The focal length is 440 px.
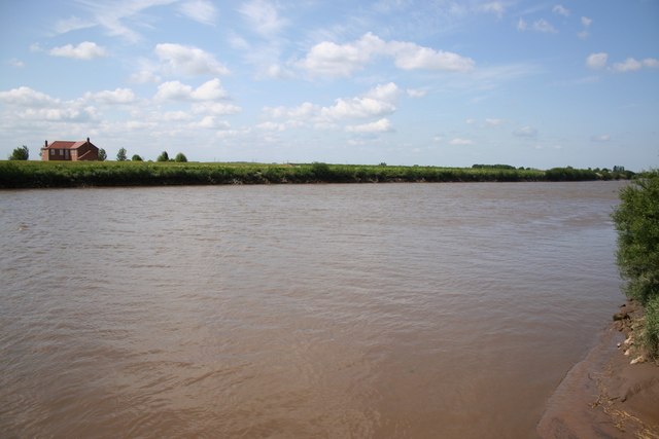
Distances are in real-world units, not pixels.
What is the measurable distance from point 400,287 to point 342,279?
1.43 meters

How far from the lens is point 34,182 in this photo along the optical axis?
4028 cm

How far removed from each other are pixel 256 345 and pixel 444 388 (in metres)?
2.77

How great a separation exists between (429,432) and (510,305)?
469cm

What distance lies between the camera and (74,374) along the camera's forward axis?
226 inches

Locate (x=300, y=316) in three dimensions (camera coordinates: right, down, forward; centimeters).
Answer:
(-52, 172, 789)

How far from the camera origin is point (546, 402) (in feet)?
16.8

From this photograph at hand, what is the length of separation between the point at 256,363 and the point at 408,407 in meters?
2.16

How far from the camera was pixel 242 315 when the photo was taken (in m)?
7.94

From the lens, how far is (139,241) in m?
15.4

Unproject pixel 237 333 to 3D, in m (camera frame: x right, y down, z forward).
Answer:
(-1.47, 1.83, 7.08)

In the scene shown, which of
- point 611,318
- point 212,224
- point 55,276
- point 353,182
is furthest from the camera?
point 353,182

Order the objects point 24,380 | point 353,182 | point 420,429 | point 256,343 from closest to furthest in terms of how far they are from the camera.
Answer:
point 420,429
point 24,380
point 256,343
point 353,182

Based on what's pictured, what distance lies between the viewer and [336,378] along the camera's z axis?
18.7ft

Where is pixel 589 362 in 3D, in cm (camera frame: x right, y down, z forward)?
(360, 198, 613)

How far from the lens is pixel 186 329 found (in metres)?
7.25

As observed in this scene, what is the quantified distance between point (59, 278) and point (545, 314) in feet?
34.6

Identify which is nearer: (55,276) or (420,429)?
(420,429)

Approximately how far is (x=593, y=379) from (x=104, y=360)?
647cm

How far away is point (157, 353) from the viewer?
638 cm

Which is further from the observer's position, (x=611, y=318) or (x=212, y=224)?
(x=212, y=224)

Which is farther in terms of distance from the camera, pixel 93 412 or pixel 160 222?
pixel 160 222

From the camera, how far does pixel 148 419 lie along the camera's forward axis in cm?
476
